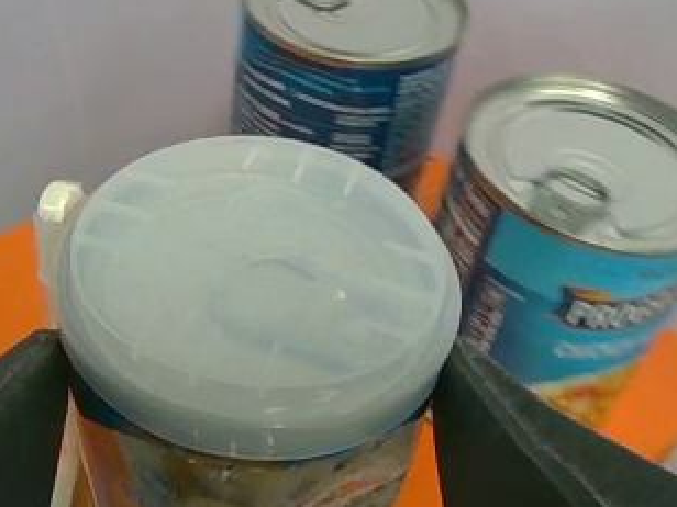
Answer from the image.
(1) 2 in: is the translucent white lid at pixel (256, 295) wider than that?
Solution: Yes.
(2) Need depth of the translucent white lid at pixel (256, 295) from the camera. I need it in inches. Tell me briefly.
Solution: Somewhere near 5.2 in.
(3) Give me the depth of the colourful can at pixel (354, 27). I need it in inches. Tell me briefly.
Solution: 12.1 in from the camera.
